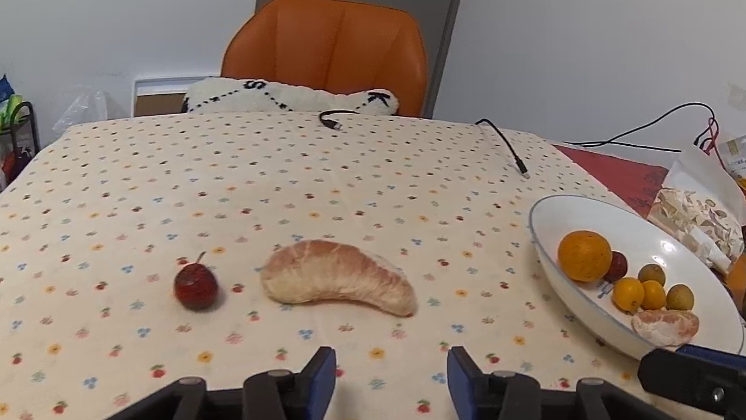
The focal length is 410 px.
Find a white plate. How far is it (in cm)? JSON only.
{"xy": [687, 278], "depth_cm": 30.4}
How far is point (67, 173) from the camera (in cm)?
28.5
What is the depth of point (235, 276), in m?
0.231
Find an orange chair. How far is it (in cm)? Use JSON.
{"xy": [328, 55], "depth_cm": 86.6}
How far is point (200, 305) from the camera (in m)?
0.199
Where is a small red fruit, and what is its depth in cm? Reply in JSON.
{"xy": [196, 284], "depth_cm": 19.4}
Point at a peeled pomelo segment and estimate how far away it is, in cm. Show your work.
Pixel: (339, 279)
Edge pixels: (262, 267), (411, 284)
Apparent size = √((411 - 262)² + (284 - 267)²) = 150 px
Real size ≈ 8.7 cm
Depth = focal length × real size / apparent size = 410 × 8.7 / 150 = 23.8 cm
